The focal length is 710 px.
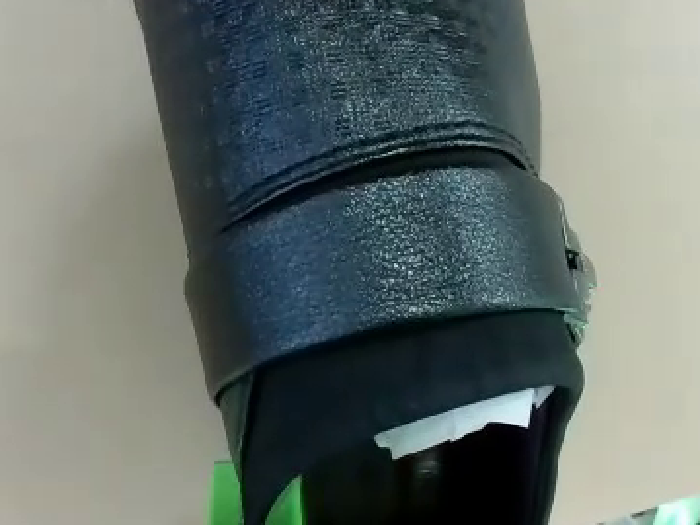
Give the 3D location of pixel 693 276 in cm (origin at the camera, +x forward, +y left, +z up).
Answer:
(23.0, -12.2, -0.3)

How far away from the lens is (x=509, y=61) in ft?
0.402

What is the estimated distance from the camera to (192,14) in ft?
0.382

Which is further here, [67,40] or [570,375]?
[67,40]

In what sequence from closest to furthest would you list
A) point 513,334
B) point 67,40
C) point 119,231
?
1. point 513,334
2. point 67,40
3. point 119,231

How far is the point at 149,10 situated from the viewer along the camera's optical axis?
0.407ft

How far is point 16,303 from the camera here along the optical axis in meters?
0.177

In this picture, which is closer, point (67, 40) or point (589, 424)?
point (67, 40)

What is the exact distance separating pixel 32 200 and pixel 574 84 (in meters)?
0.152

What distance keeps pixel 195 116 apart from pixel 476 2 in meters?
0.053

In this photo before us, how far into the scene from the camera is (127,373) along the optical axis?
19.4 cm

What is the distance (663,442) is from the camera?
260 mm

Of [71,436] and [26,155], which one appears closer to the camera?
[26,155]

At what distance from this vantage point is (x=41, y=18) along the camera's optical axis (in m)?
0.152

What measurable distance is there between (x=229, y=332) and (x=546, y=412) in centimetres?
5.6

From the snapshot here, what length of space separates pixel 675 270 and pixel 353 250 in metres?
0.168

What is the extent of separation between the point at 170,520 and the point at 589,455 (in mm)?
155

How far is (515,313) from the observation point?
4.11 inches

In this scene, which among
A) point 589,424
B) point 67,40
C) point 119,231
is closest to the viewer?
point 67,40

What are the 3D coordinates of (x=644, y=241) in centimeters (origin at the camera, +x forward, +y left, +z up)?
(21.9, -9.7, 0.8)

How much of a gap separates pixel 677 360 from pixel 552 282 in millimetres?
166

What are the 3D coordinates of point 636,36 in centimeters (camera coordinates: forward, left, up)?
(19.1, -8.6, 6.7)

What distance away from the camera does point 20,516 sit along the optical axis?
20.4cm
